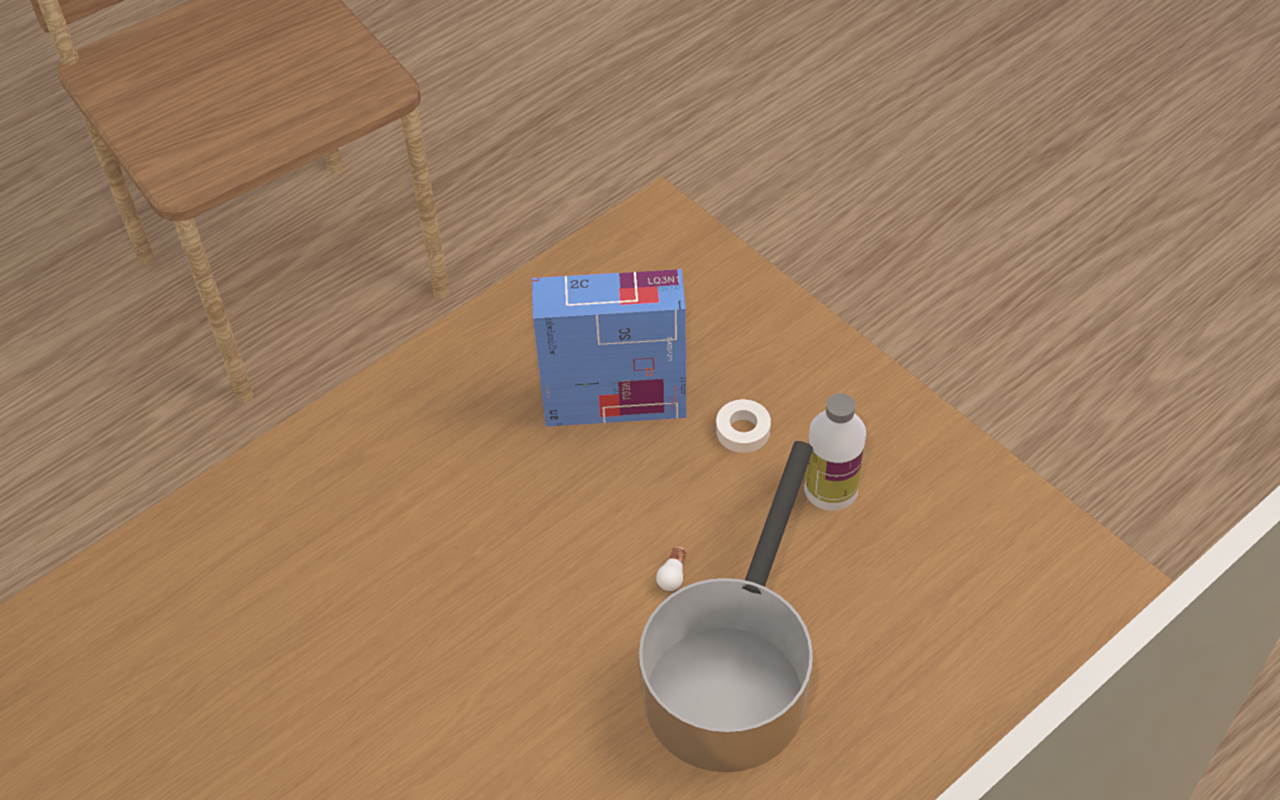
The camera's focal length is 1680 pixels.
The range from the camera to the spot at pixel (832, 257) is ten feet.
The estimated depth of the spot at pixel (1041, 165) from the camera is ten feet.
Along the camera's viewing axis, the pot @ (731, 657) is six feet out.
